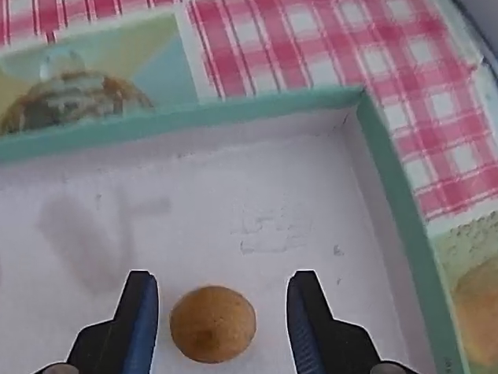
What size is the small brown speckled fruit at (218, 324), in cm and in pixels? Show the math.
True size ≈ 2.6 cm
Endpoints: (170, 324), (256, 324)
Size in pixels = 256 − 170 = 86 px
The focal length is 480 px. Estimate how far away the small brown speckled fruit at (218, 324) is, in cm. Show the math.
Distance = focal length × true size / size in pixels = 480 × 2.6 / 86 = 14.5 cm
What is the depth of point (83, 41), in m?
0.196
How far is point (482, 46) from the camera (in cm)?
21.3
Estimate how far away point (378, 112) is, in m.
0.163
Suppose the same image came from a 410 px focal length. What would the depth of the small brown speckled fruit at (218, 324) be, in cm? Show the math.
Distance = focal length × true size / size in pixels = 410 × 2.6 / 86 = 12.4 cm
